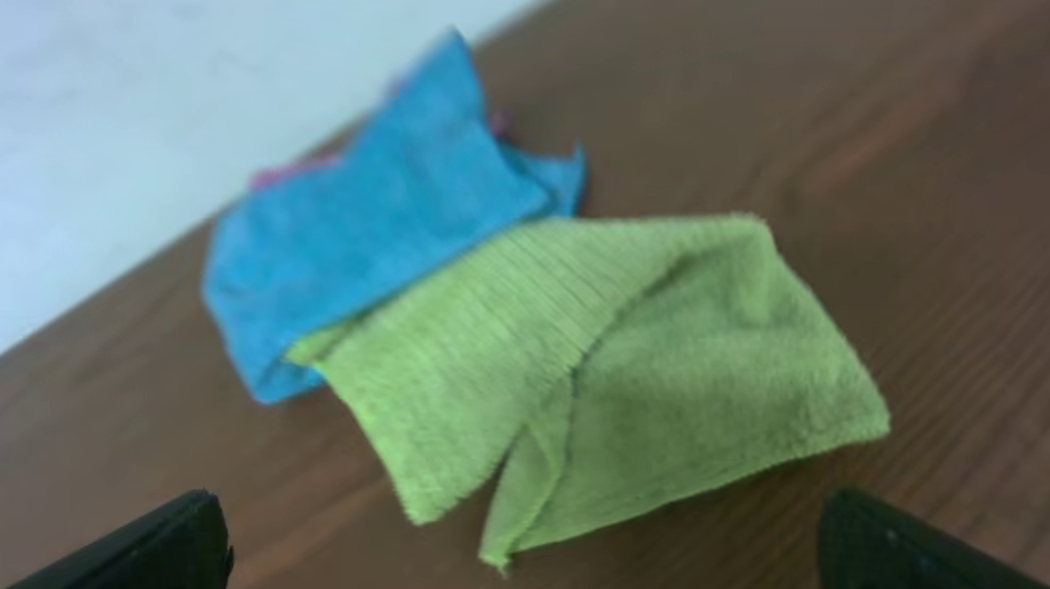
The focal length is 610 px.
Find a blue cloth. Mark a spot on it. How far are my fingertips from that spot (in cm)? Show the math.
Where the fingertips would meet: pixel (512, 537), depth ≈ 9.5 cm
Blue cloth: pixel (328, 239), depth ≈ 32.0 cm
Forward = object depth - fingertip depth = 32.0 - 9.5 = 22.5 cm
Right of the fingertips ≈ -9.7 cm
Down from the fingertips ≈ -7.3 cm
Distance = √(forward² + right² + down²) = √(22.5² + (-9.7)² + (-7.3)²) = 25.6 cm
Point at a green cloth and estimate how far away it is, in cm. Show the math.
Position in the image: (618, 356)
Edges: (372, 445), (809, 292)
Apparent size = √((809 - 372)² + (445 - 292)²) = 463 px
True size ≈ 20.3 cm
Depth = focal length · true size / apparent size = 610 · 20.3 / 463 = 26.7 cm
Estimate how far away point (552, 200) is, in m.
0.335
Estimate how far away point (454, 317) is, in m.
0.297
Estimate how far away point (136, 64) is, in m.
0.448
